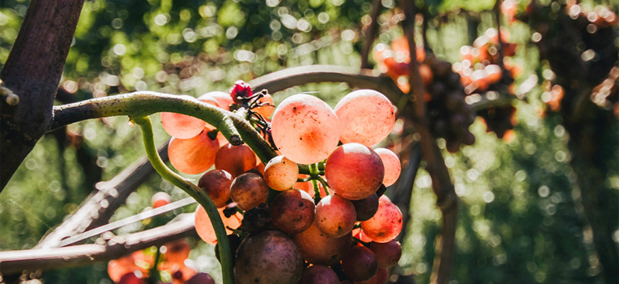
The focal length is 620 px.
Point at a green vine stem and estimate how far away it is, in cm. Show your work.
Location: (165, 103)
Opposite edges: (55, 107), (272, 148)
Size in pixels = √((272 - 55)² + (148 - 107)²) = 221 px
True size ≈ 5.0 cm
Distance from the camera = focal length · true size / size in pixels = 620 · 5.0 / 221 = 14.0 cm
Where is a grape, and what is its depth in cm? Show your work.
Location: (305, 129)
Opposite edges: (283, 100), (326, 157)
Size in pixels = √((326 - 283)² + (157 - 100)²) = 71 px
True size ≈ 1.8 cm
Distance from the camera = focal length · true size / size in pixels = 620 · 1.8 / 71 = 15.7 cm
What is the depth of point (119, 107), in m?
0.14
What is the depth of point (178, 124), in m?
0.17
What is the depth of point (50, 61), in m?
0.13
